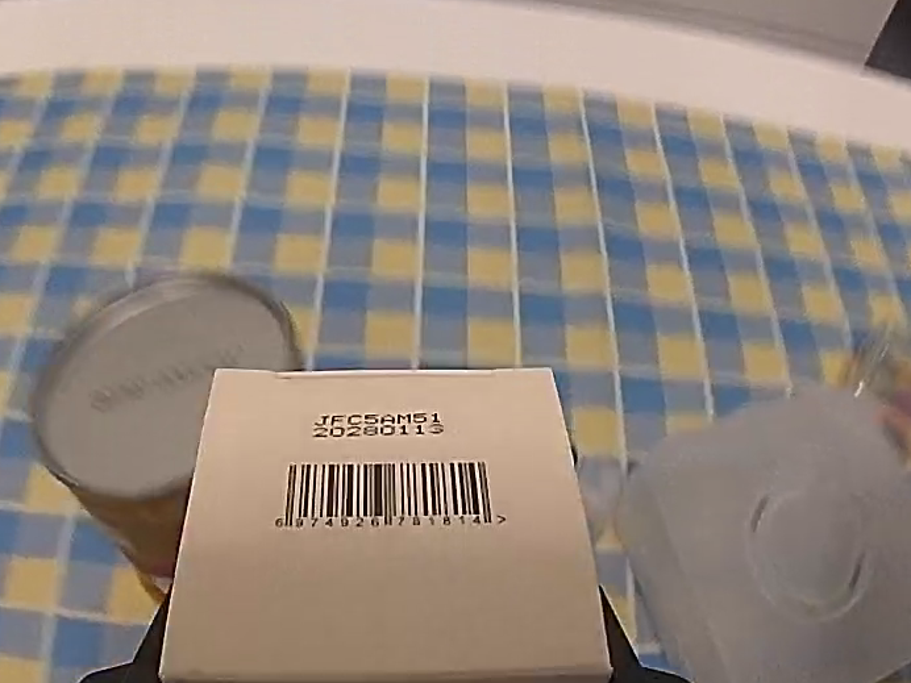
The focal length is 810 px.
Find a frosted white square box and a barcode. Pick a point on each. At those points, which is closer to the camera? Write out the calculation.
Frosted white square box: pixel (782, 550), depth ≈ 16.9 cm
Barcode: pixel (389, 492), depth ≈ 10.0 cm
Compare the depths: 10.0 < 16.9
Answer: barcode
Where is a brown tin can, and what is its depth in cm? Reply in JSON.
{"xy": [150, 419], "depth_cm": 15.8}
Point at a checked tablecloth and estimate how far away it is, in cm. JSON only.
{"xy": [387, 195], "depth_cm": 26.5}
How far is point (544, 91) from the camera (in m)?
0.294
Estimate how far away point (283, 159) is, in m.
0.271
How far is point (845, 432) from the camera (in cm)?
18.8
